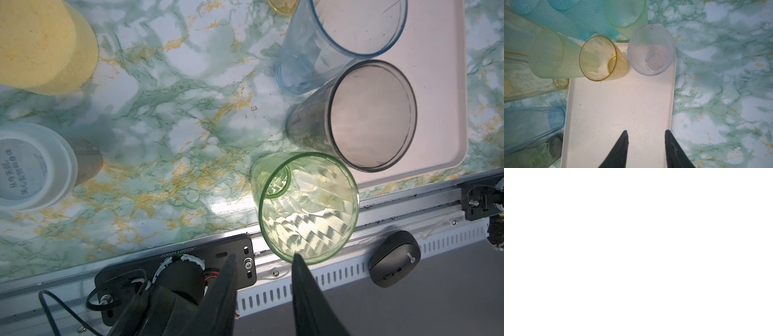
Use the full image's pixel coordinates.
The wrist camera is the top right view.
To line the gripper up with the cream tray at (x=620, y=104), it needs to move 5.9 cm to the left.
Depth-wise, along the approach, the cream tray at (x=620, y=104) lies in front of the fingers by 12.3 cm.
